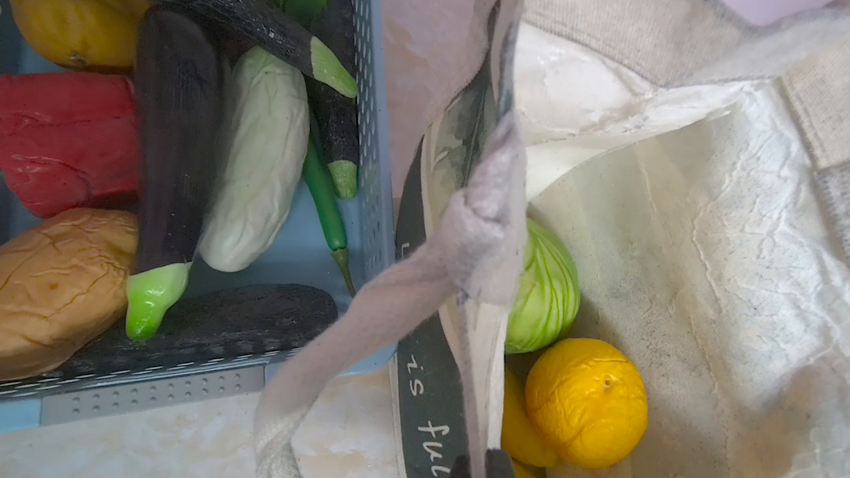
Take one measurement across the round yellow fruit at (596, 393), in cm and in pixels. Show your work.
Physical size ≈ 6.5 cm
Opposite edges: (546, 441), (631, 361)
Size in pixels = sqrt((631 - 546)^2 + (441 - 361)^2) = 117 px
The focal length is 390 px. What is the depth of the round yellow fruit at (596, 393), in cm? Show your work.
Depth = focal length * physical size / size in pixels = 390 * 6.5 / 117 = 21.7 cm
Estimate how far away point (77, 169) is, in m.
0.194
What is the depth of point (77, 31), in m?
0.205
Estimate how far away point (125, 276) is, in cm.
19.7
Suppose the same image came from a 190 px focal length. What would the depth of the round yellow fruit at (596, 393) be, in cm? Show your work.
Depth = focal length * physical size / size in pixels = 190 * 6.5 / 117 = 10.6 cm
